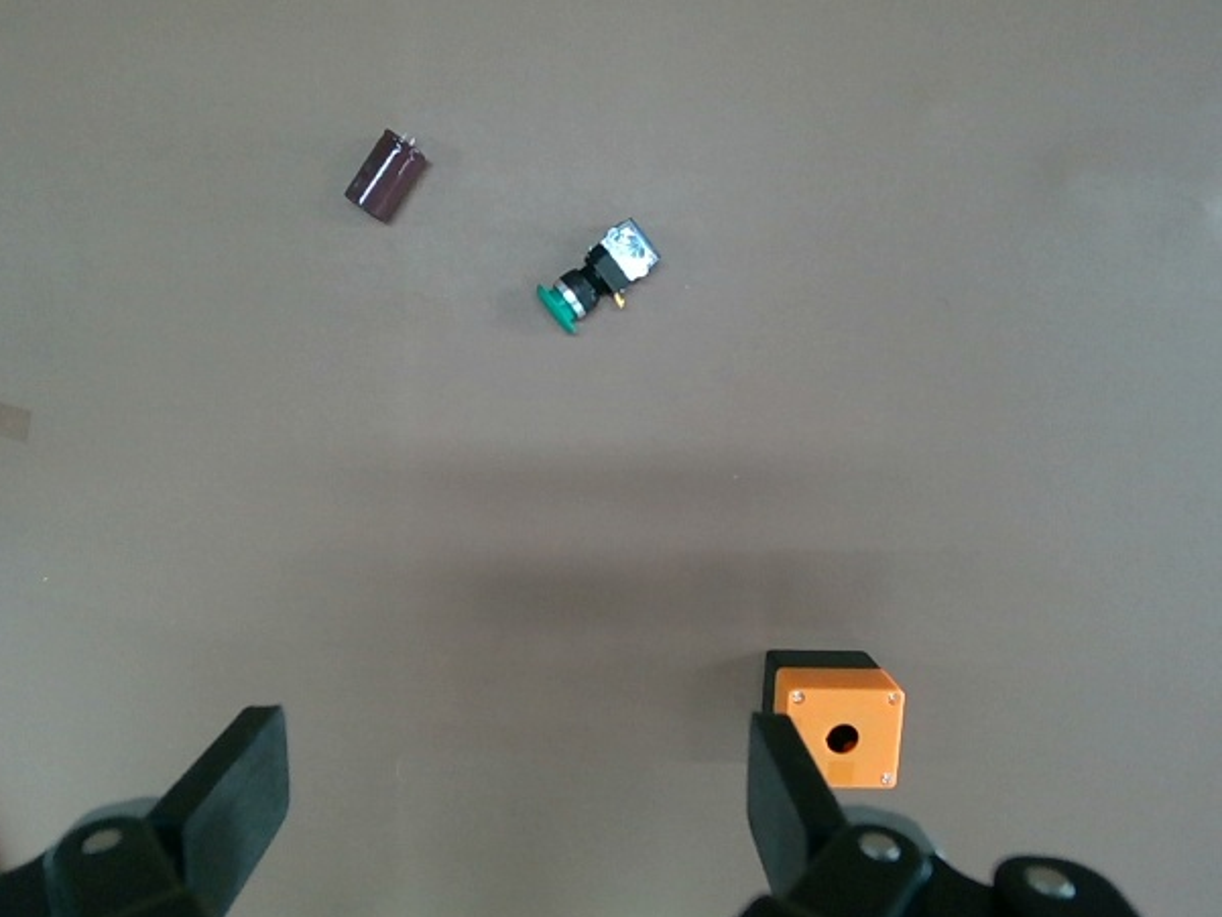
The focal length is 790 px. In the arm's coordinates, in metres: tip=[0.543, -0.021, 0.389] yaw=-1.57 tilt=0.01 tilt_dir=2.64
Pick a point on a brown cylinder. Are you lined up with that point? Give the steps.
Brown cylinder: pixel (393, 169)
Spot straight below the gripper: (557, 459)
Gap right in the image ≈ -0.101 m
Gap up in the image ≈ 0.193 m
Image right, in the arm's axes = (cos(yaw), sin(yaw)) = (cos(-1.57), sin(-1.57)) = (0.001, -1.000)
Image up, in the arm's axes = (-sin(yaw), cos(yaw)) = (1.000, 0.001)
Move = gap right × image right + gap up × image up = -0.101 × (0.001, -1.000) + 0.193 × (1.000, 0.001) = (0.193, 0.101) m
Goal = tip + move = (0.543, -0.021) + (0.193, 0.101) = (0.736, 0.080) m
Length of the move = √(0.193² + 0.101²) = 0.218 m
Lined up (within 0.02 m)? 0.218 ≥ 0.02, so no
